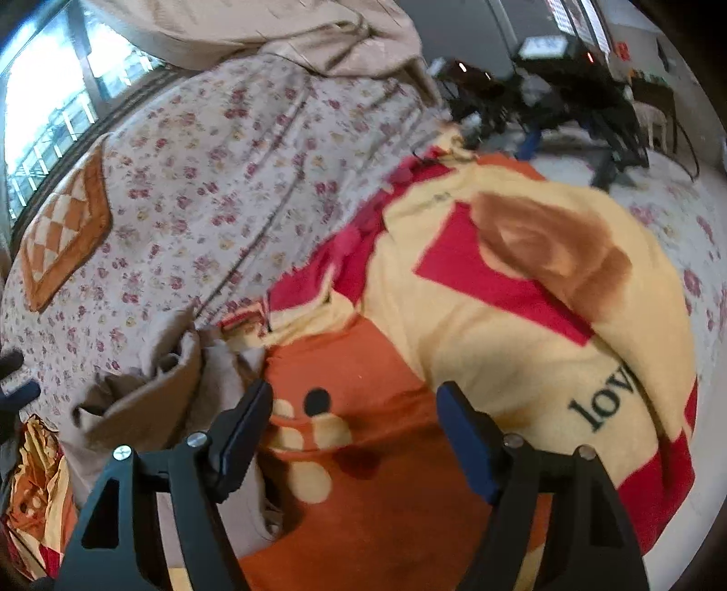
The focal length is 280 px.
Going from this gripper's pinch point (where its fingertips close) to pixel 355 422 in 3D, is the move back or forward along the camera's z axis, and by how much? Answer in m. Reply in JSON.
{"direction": "forward", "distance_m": 0.071}

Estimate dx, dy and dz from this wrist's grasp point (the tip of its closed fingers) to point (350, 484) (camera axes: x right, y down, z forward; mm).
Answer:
(-3, 83, 35)

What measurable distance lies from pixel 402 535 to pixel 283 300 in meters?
0.322

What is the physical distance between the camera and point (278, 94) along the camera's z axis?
43.0 centimetres

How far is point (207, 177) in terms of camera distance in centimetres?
45.3

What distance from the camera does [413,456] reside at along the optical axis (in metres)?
0.167

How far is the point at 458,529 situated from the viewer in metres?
0.115

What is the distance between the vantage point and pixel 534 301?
155 mm

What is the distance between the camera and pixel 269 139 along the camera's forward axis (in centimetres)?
46.3

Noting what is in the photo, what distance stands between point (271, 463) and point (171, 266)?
1.419ft

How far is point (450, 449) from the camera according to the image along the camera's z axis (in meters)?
0.160

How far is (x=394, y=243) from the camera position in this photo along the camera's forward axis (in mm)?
285

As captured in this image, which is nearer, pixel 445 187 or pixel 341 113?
pixel 445 187

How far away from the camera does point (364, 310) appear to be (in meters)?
0.309

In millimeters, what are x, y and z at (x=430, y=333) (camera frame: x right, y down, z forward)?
(62, 19, 212)

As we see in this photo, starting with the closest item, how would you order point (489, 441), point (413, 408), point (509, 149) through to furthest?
1. point (489, 441)
2. point (413, 408)
3. point (509, 149)

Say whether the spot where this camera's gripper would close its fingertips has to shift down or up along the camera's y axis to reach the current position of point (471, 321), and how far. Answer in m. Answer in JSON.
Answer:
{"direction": "up", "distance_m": 0.029}

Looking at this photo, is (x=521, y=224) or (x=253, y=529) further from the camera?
(x=521, y=224)

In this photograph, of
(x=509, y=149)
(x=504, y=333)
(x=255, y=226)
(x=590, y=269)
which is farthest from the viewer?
(x=255, y=226)

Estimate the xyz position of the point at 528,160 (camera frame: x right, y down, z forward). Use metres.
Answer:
(0.192, -0.164, 0.227)

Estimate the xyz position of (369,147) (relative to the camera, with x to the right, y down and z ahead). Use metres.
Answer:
(0.034, -0.323, 0.485)

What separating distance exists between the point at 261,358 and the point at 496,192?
0.293 meters

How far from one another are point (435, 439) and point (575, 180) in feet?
0.832

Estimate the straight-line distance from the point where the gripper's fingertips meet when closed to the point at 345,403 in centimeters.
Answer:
9.9

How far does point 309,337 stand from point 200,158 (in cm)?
43.3

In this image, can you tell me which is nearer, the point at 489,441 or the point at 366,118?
the point at 489,441

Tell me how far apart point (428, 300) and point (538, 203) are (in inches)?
4.72
